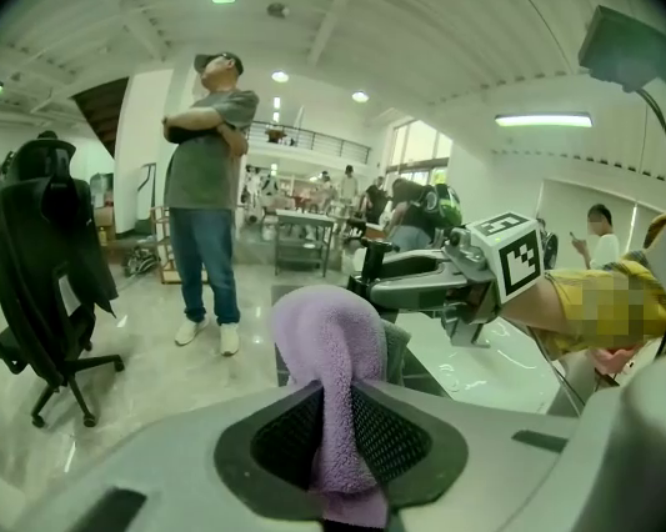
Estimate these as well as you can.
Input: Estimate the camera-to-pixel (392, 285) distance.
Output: 7.4 inches
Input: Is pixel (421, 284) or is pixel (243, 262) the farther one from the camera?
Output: Pixel (243, 262)
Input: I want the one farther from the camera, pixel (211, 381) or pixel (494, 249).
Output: Pixel (211, 381)
